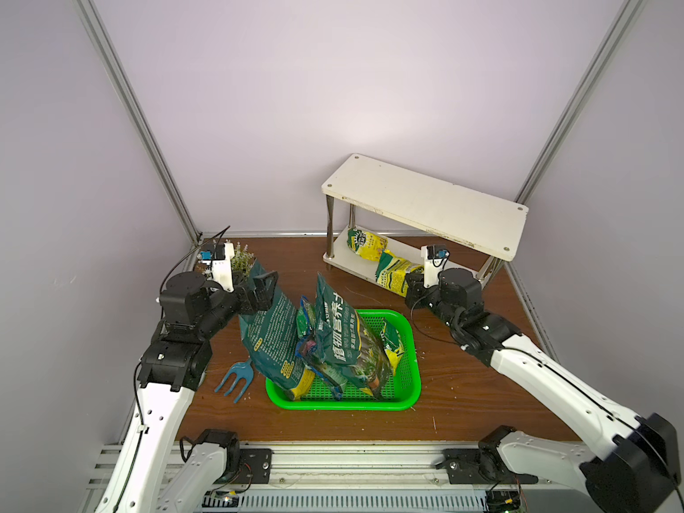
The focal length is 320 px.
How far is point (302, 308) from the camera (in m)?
0.78
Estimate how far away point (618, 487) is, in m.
0.40
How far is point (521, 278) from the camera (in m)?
1.16
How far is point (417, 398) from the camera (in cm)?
75.7
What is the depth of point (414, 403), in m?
0.75
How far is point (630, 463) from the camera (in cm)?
37.7
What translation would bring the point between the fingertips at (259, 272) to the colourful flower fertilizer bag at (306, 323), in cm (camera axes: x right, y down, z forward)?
9.5, 12.6, 9.3
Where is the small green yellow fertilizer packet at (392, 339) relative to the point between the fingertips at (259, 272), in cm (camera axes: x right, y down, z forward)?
31.7, 18.1, 16.0
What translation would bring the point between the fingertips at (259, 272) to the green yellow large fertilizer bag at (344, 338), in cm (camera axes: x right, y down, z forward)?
18.4, 14.9, 3.7
